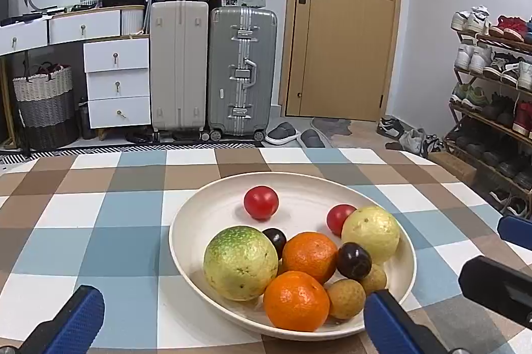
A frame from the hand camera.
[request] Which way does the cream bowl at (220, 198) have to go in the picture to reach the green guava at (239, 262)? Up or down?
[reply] down
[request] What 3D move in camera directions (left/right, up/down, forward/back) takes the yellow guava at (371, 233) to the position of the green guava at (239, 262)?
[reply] left 110 mm, then down 13 mm, then back 38 mm
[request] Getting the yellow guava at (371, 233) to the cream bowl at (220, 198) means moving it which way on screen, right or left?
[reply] left
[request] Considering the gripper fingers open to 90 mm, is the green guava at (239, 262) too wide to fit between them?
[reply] nope
